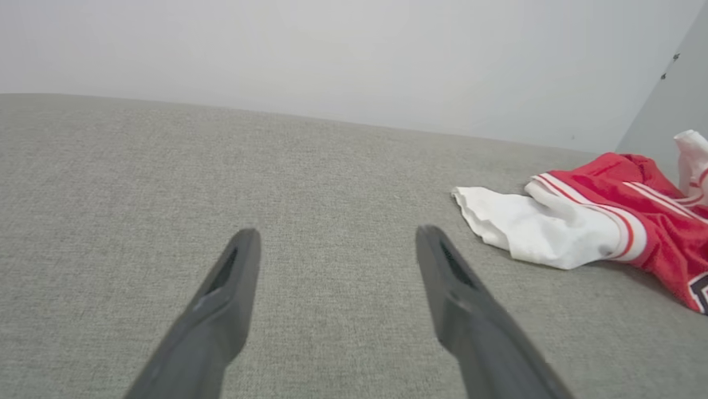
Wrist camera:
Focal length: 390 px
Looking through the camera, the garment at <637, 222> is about 11.1 inches away.
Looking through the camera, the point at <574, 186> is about 13.5 inches away.
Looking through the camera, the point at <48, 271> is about 8.5 inches away.
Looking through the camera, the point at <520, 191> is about 14.4 inches away.
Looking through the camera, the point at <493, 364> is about 2.8 inches away.
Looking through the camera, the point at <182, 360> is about 2.6 inches away.
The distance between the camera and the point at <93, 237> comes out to 9.5 inches.
